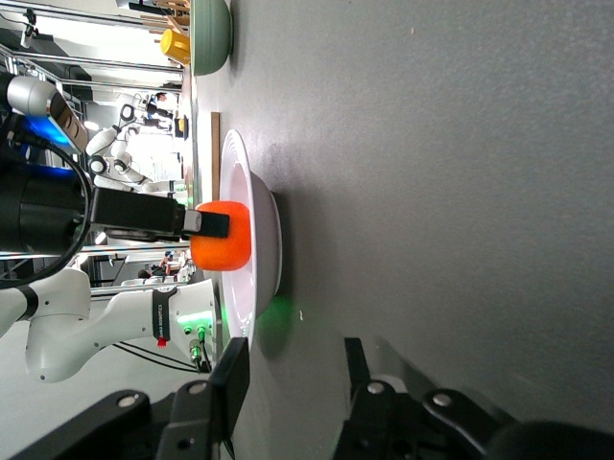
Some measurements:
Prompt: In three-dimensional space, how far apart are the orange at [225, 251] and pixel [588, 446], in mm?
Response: I'd say 266 millimetres.

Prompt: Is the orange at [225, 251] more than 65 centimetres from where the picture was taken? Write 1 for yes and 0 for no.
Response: 0

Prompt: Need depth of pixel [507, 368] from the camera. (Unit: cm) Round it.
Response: Its depth is about 10 centimetres.

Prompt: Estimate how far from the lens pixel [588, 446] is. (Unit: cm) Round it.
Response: Maybe 8 centimetres.

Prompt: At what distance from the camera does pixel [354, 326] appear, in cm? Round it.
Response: About 19 centimetres.

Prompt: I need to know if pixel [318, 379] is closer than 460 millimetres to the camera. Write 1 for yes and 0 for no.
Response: 1

